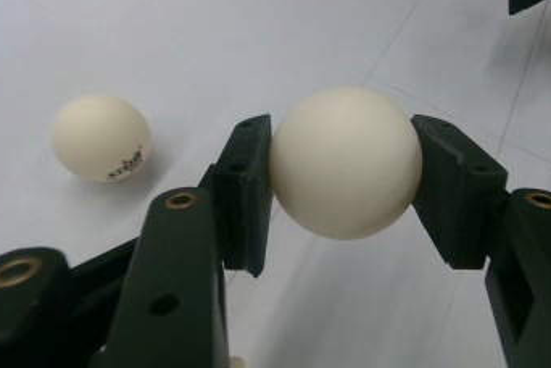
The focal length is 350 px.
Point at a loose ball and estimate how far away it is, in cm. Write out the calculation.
Pixel: (100, 136)
Opposite edges: (100, 96), (100, 181)
Apparent size = 181 - 96 = 85 px
True size ≈ 3.8 cm
Distance from the camera = focal length * true size / apparent size = 350 * 3.8 / 85 = 15.6 cm
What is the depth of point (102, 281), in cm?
6.9
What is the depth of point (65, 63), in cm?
20.7
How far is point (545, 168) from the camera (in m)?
0.206
